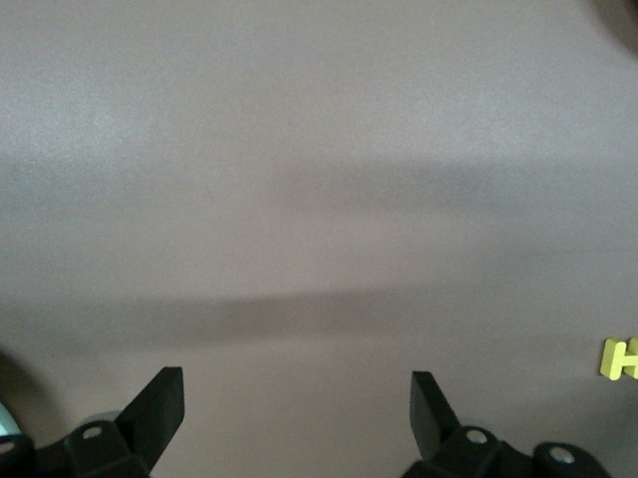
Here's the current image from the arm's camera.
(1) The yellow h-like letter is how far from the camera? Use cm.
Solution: Somewhere near 28.5 centimeters.
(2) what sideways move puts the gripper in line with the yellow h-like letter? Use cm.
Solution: Something like 23.1 centimeters right.
